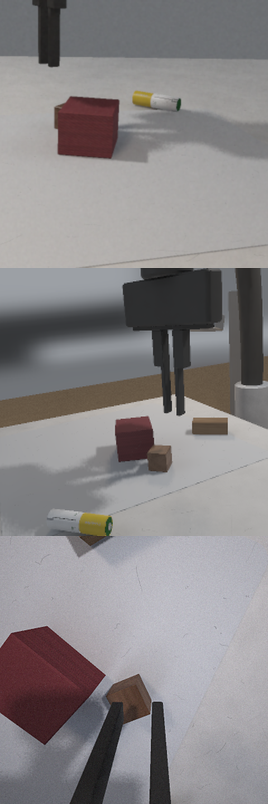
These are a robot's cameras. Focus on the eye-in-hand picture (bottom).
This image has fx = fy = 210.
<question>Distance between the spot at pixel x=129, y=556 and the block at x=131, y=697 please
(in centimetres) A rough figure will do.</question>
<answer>About 12 centimetres</answer>
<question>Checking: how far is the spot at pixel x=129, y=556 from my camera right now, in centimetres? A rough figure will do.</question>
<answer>About 17 centimetres</answer>
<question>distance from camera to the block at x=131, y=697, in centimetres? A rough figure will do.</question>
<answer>About 18 centimetres</answer>
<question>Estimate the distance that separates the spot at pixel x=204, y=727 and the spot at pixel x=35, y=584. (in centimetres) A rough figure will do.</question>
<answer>About 21 centimetres</answer>
